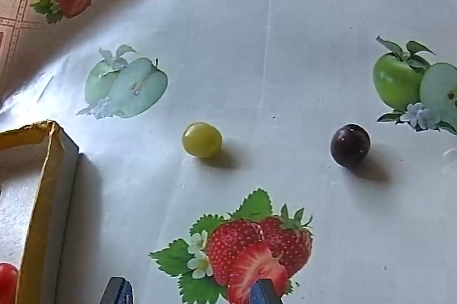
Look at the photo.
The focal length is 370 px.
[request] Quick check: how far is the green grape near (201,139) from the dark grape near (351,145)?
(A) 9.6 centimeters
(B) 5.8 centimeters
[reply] (A) 9.6 centimeters
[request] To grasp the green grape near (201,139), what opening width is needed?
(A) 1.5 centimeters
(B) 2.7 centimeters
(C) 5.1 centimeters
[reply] (B) 2.7 centimeters
